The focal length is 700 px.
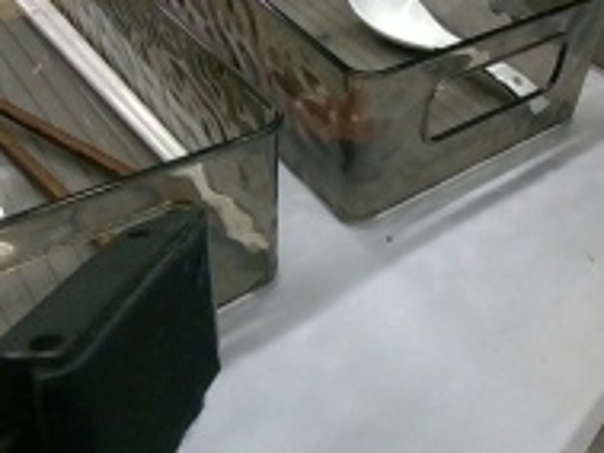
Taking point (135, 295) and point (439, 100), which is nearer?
point (135, 295)

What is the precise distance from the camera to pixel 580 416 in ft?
0.756

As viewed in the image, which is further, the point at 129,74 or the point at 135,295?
the point at 129,74

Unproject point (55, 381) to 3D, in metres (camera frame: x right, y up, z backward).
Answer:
(-0.021, -0.013, -0.065)

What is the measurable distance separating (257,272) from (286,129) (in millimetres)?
71

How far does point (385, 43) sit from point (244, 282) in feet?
0.628

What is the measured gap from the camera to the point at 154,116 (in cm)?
32.9

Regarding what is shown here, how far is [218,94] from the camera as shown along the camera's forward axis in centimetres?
25.8

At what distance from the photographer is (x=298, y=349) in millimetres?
252

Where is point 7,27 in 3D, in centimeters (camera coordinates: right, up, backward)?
(-15.3, 10.7, -39.5)

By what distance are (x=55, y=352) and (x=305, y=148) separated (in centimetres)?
23.3

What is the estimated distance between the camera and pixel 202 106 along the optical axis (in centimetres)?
27.6

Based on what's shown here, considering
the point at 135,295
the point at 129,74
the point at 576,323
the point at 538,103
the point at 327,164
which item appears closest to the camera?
the point at 135,295

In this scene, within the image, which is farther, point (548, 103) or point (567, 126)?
point (567, 126)

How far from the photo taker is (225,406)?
238mm

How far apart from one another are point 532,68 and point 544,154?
45mm

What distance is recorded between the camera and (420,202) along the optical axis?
0.303 metres

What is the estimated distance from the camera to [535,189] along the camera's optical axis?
1.015ft

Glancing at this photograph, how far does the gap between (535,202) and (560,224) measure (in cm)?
1.6

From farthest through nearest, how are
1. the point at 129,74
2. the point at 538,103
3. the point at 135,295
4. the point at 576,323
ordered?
the point at 129,74
the point at 538,103
the point at 576,323
the point at 135,295

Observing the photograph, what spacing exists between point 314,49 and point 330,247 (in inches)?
3.17

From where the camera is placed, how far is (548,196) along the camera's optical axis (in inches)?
12.04

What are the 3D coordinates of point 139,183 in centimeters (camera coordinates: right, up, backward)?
(-4.4, 1.2, -20.2)
